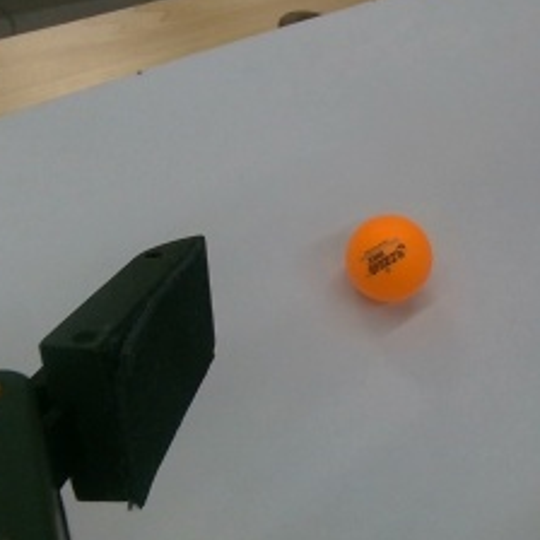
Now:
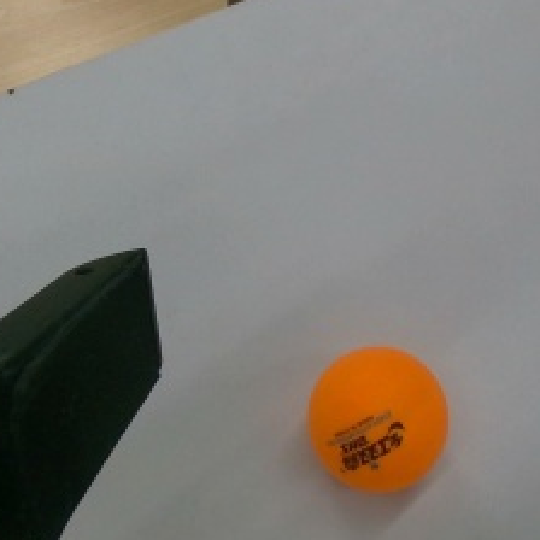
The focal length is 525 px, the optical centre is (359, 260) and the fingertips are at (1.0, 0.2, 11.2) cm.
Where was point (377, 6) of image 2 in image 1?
[386, 32]
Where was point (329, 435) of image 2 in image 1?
[360, 254]
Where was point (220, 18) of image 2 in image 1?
[264, 38]
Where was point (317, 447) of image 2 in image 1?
[351, 271]
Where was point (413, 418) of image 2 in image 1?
[411, 246]
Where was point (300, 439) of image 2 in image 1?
[337, 281]
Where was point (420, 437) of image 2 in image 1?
[415, 257]
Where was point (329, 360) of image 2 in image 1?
[358, 224]
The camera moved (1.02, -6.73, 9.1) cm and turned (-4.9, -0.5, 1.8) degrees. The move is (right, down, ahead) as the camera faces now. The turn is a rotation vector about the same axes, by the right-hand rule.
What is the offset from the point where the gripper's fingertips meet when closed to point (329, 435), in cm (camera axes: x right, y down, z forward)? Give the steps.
Match in image 1: (360, 254)
Lens distortion: small
Without the rotation = (360, 254) rotated by (4.9, 0.5, -1.8) degrees = (364, 209)
Disparity in y = 209 − 435 = -226 px
Pixels from centre = 209 − 260 = -51 px
Depth = (focal length × move down − pixels from centre × move ahead) / disparity = (525 × (-6.73) − (-51) × 9.1) / (-226) = (-3533.25 − (-464.1)) / (-226) = -3069.15 / (-226) = 13.6 cm
Right of the camera = (x − centre x) × depth / focal length = (329 − 359) × 13.6 / 525 = -0.8 cm
Down from the camera = (y − centre y) × depth / focal length = (435 − 260) × 13.6 / 525 = 4.5 cm
From the fingertips = (right, down, depth) − fingertips = (-0.8, 4.5, 13.6) − (1.0, 0.2, 11.2) = (-1.8, 4.3, 2.4) cm
If I closed now, would that point be between the fingertips? no
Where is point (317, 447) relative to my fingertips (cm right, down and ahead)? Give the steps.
Match in image 1: (351, 271)
Lens distortion: small
Without the rotation = (351, 271) rotated by (4.9, 0.5, -1.8) degrees = (355, 226)
Disparity in y = 226 − 447 = -221 px
Pixels from centre = 226 − 260 = -34 px
Depth = (focal length × move down − pixels from centre × move ahead) / disparity = (525 × (-6.73) − (-34) × 9.1) / (-221) = (-3533.25 − (-309.4)) / (-221) = -3223.85 / (-221) = 14.6 cm
Right of the camera = (x − centre x) × depth / focal length = (317 − 359) × 14.6 / 525 = -1.2 cm
Down from the camera = (y − centre y) × depth / focal length = (447 − 260) × 14.6 / 525 = 5.2 cm
From the fingertips = (right, down, depth) − fingertips = (-1.2, 5.2, 14.6) − (1.0, 0.2, 11.2) = (-2.2, 5.0, 3.4) cm
If I closed now, would that point be between the fingertips? no
